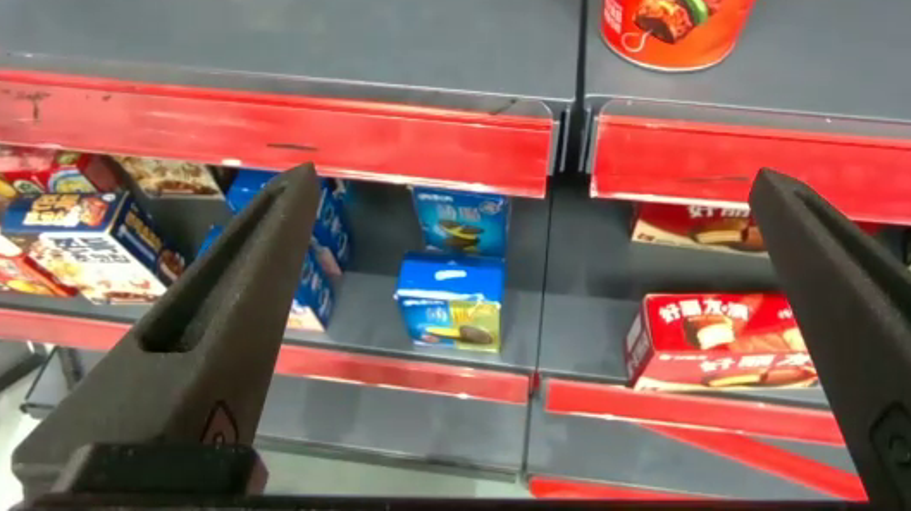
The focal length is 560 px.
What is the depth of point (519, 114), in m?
0.257
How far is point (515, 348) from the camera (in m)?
0.584
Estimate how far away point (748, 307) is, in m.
0.498
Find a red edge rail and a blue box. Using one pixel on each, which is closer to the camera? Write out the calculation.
Red edge rail: at (369, 140), depth ≈ 26.8 cm
Blue box: at (450, 295), depth ≈ 49.2 cm
Depths: 26.8 < 49.2
Closer: red edge rail
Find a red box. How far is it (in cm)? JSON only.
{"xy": [710, 339], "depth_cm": 48.5}
